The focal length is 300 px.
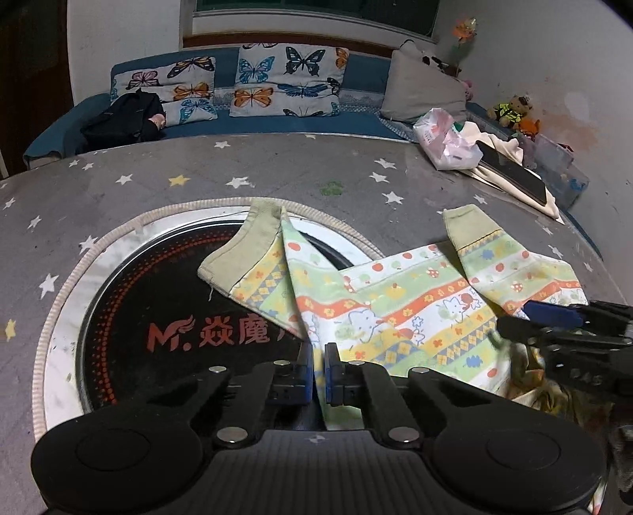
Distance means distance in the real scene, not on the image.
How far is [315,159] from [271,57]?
1.376 metres

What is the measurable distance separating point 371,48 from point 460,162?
6.081 feet

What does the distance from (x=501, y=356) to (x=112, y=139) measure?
4.426 ft

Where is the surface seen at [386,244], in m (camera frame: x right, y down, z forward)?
(0.065, -0.032, 0.273)

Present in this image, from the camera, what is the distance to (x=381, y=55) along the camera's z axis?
1583 mm

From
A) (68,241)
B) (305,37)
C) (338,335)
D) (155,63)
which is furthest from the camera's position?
(305,37)

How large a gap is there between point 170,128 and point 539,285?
151.3 centimetres

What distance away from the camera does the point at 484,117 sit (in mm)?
1489

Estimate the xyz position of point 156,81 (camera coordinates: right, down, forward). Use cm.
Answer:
(-86.4, -104.9, 112.4)

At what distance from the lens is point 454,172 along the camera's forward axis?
420 mm

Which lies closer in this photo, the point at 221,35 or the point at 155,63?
the point at 155,63

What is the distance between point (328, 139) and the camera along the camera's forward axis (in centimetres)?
42.5

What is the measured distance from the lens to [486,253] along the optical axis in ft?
0.805

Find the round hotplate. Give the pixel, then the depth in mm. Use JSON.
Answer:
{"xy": [131, 309], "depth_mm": 193}

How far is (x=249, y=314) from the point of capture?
0.683ft

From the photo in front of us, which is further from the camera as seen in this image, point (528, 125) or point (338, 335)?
point (528, 125)

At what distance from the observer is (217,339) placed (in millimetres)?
191

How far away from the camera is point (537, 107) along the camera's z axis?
1207 millimetres
